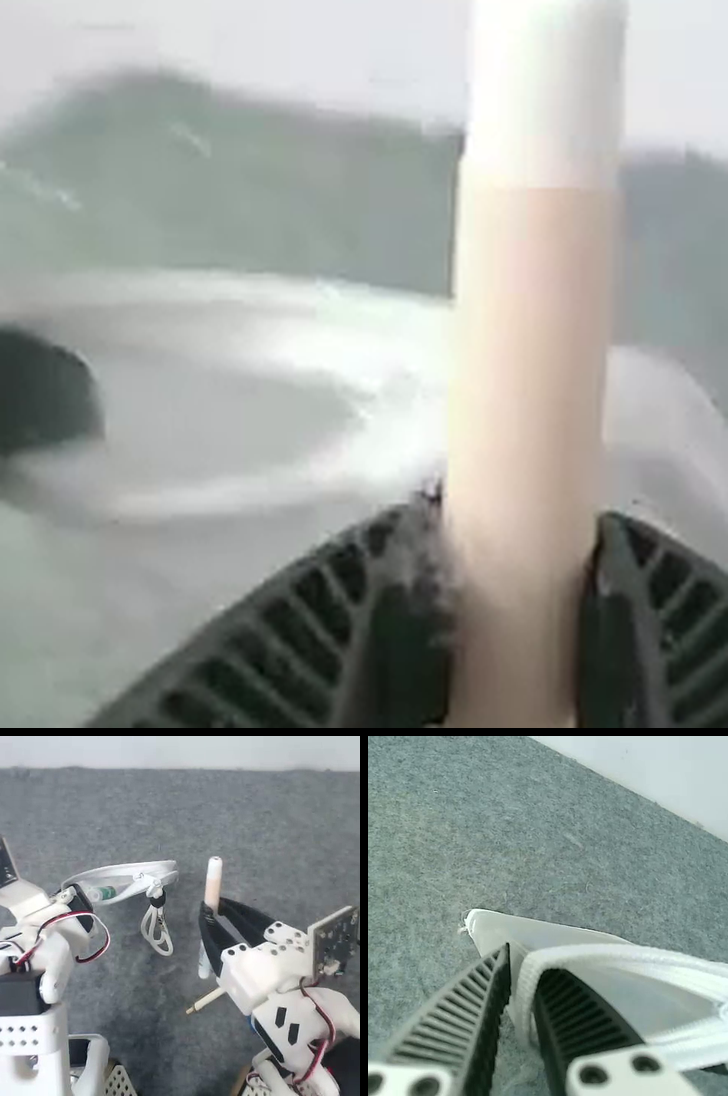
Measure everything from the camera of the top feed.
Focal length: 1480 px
Q: In this picture, how far from the camera is the surface at x=226, y=644?
(1) 0.073m (2) 0.108m (3) 0.160m
A: 2
Q: Estimate how far from the lens the surface at x=432, y=716 is.
(1) 0.129m (2) 0.290m (3) 0.194m
A: 1
Q: Estimate depth: the pen at x=528, y=308.
(1) 0.192m (2) 0.120m (3) 0.306m (4) 0.075m
A: 2
Q: The surface at x=35, y=640 — depth?
(1) 0.502m (2) 0.286m
A: 1
Q: Distance from camera: which is greater, the surface at x=640, y=275 or the surface at x=597, y=15?
(1) the surface at x=597, y=15 (2) the surface at x=640, y=275
A: 2
Q: For this image, determine the depth of the surface at x=409, y=248.
(1) 0.683m (2) 0.143m (3) 0.313m
A: 1
